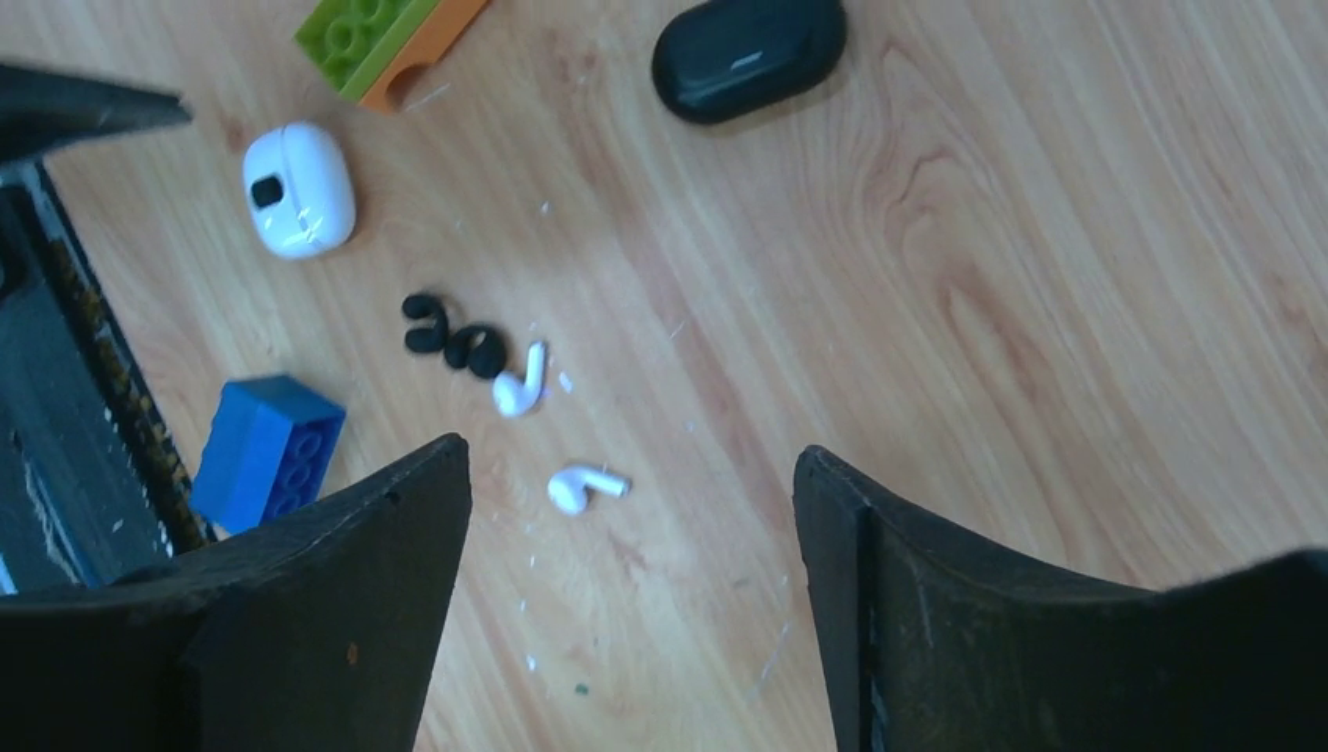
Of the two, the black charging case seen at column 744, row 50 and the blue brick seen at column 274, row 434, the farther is the blue brick.
